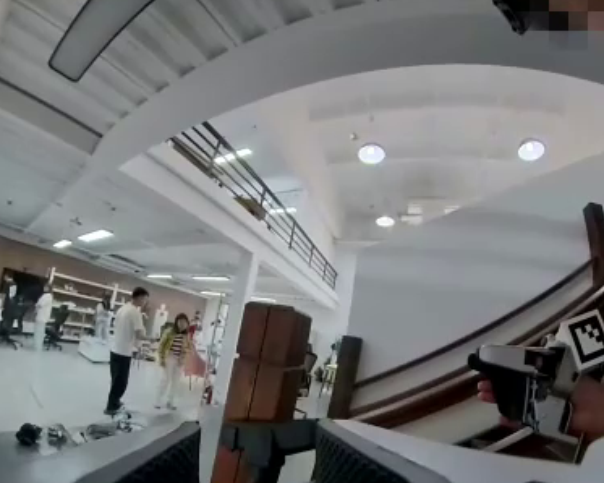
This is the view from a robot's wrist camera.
Query: How far is the surface at column 235, row 94 from me, looking through this camera? Use a full sentence.
Result: Judging by eye, the surface at column 235, row 94 is 4.3 ft from the camera.
Query: distance from camera to the surface at column 177, row 170? Use a full sentence.
Result: The surface at column 177, row 170 sits 7.9 ft from the camera.
Query: Please report the distance between the lens and the surface at column 287, row 169. Use a full sentence.
Result: From the lens, the surface at column 287, row 169 is about 18.6 ft away.
Query: What's the camera depth reading for the surface at column 246, row 166? Use a full sentence.
Result: In camera coordinates, the surface at column 246, row 166 has a depth of 12.8 ft.
Query: Depth-wise, the surface at column 298, row 136 or the surface at column 472, row 308: which comes first? Use a full sentence.
Result: In this photo, of the surface at column 298, row 136 and the surface at column 472, row 308, the one closer to the camera is the surface at column 472, row 308.
Query: Camera distance of the surface at column 360, row 300? Use a full sentence.
Result: The camera sees the surface at column 360, row 300 at a depth of 6.6 ft.
